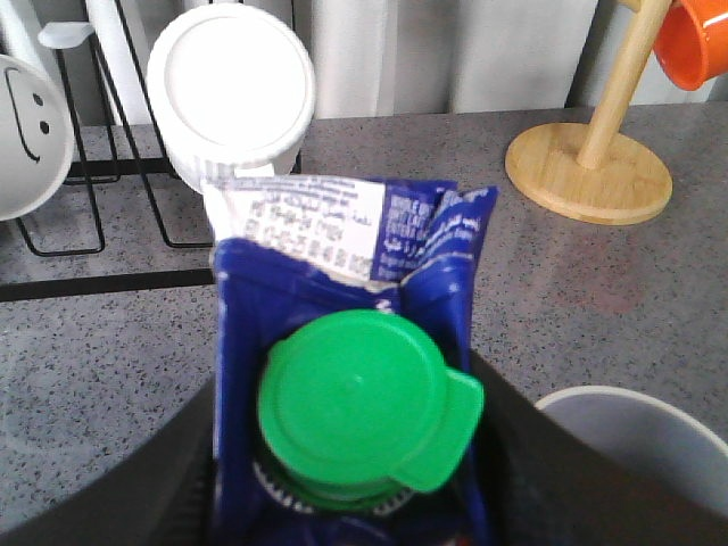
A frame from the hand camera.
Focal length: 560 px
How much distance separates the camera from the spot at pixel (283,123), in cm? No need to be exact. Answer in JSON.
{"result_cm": 25}
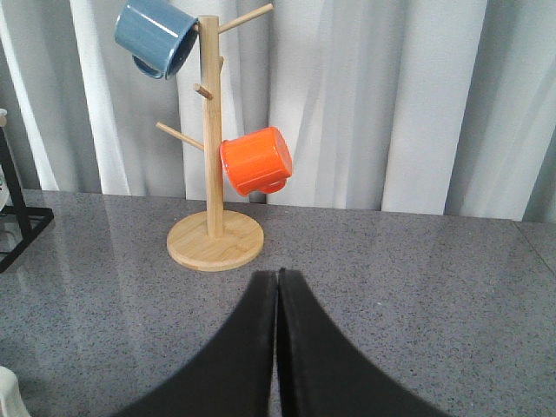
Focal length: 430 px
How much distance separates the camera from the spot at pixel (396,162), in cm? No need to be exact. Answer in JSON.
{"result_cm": 64}
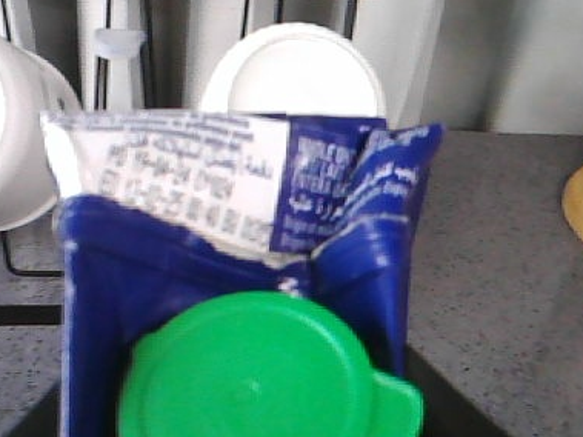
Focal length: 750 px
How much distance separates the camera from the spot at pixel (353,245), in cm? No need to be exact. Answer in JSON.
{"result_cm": 10}
